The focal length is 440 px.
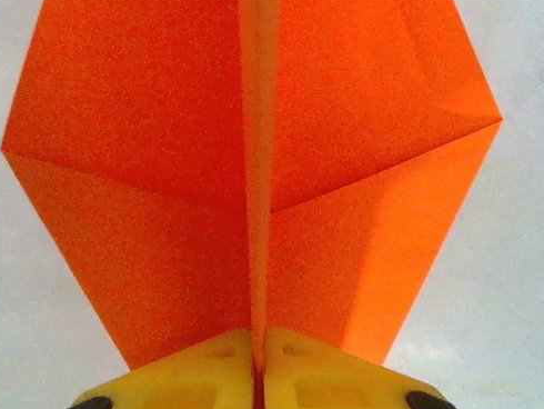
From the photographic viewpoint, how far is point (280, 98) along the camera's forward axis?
0.379ft

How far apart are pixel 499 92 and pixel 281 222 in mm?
72

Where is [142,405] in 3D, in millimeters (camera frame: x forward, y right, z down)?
(62, -19, 29)

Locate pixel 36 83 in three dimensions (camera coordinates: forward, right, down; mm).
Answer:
(105, -59, -30)

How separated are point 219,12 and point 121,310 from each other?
0.259 ft

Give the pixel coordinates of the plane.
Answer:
(251, 143)

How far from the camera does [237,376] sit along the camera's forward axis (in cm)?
7.0

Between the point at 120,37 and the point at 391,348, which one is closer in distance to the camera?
the point at 120,37

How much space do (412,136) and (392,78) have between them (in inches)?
0.66

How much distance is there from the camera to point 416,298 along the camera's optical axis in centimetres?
13.1

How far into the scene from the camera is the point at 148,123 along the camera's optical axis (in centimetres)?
10.8

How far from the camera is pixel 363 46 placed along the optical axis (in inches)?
4.58

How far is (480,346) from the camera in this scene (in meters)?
0.137

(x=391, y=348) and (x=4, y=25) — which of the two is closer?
(x=4, y=25)

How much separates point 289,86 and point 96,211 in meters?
0.060

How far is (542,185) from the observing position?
5.15 inches

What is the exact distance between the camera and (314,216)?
11.8 cm
